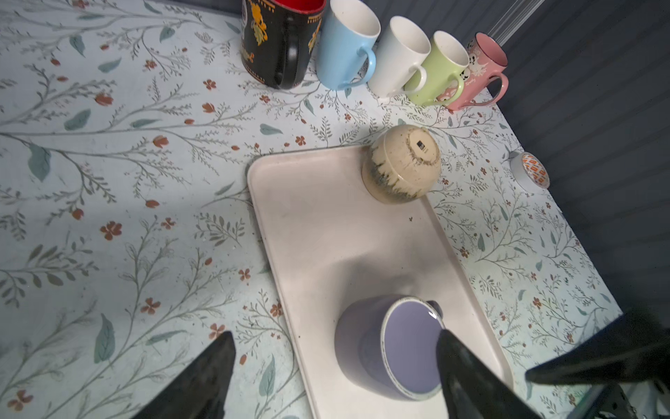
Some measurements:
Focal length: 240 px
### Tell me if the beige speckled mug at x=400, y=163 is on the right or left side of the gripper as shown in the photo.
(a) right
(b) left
a

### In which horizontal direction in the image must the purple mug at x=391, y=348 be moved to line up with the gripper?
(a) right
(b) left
b

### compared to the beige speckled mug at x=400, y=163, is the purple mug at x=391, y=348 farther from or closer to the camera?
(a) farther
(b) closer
b

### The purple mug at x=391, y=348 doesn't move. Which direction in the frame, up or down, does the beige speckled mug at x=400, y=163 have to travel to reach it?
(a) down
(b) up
a

